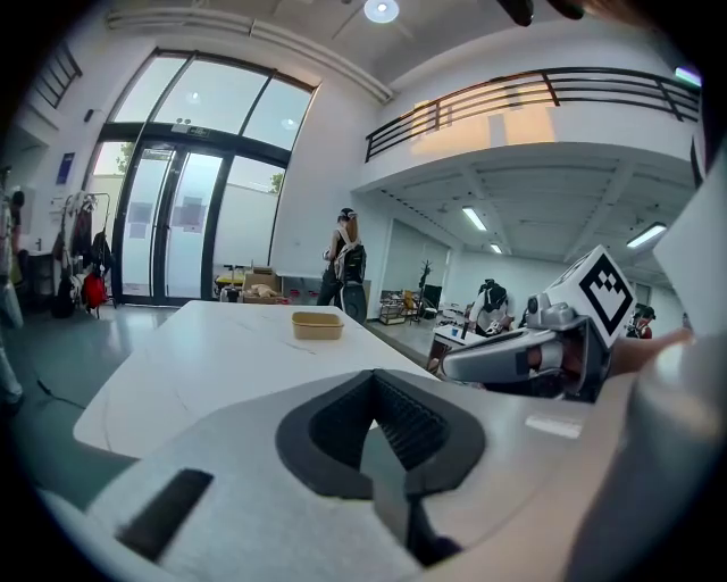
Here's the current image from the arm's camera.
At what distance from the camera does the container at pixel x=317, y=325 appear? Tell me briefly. 0.50 meters, roughly.
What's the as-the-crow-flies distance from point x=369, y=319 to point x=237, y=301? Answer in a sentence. That's roughly 2.89 meters.
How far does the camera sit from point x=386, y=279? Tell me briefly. Estimated at 4.27 meters.
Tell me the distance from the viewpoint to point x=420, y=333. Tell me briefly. Looks like 3.88 meters.
